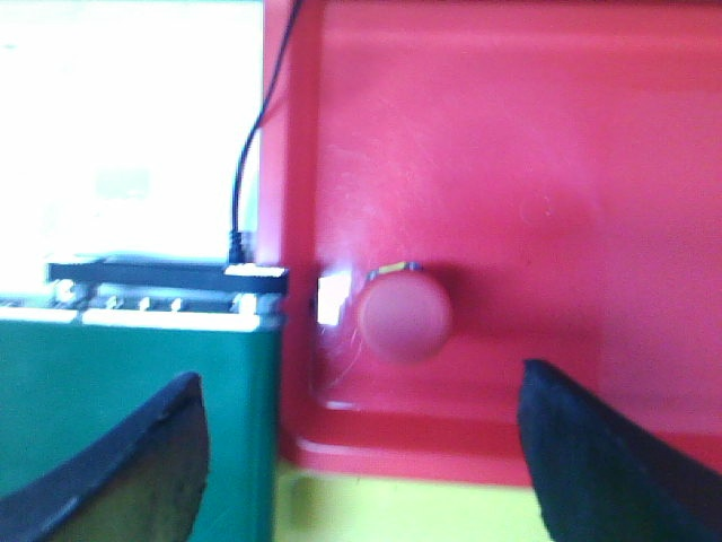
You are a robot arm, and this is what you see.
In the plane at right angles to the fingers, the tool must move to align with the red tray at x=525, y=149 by 8.0 cm to the right and 2.4 cm up.
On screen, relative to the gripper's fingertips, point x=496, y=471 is lower.
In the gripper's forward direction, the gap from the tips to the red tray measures 18.2 cm.
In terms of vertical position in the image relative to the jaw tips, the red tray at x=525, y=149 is further up.
